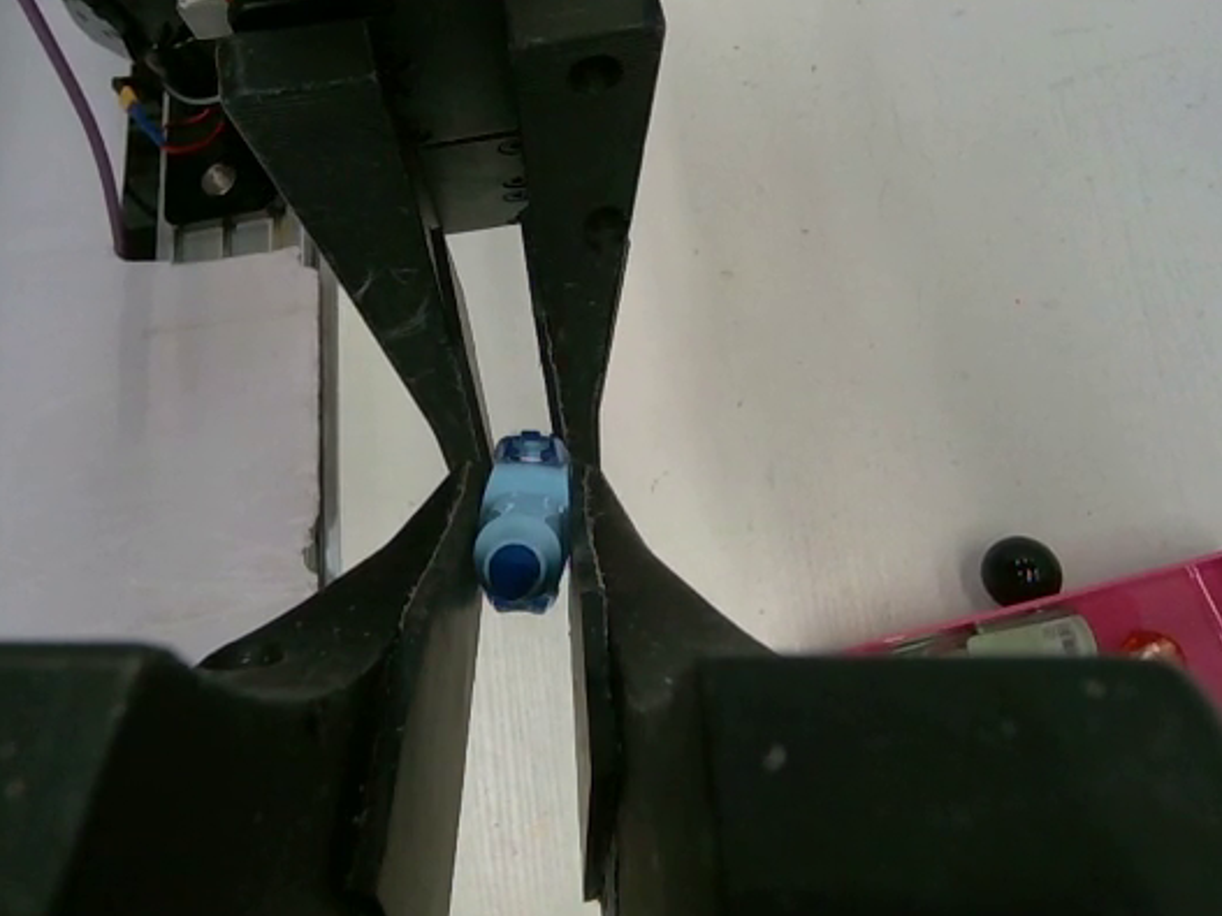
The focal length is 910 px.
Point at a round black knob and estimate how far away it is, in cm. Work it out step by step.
Pixel: (1019, 569)
Edges: (982, 579), (1056, 560)
Span in the image = √((1056 − 982)² + (579 − 560)²) = 76 px
Actual span ≈ 2.9 cm
Depth = focal length × actual span ÷ span in the image = 910 × 2.9 ÷ 76 = 34.7 cm
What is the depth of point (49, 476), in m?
0.482
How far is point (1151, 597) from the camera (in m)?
0.370
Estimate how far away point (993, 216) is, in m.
0.439
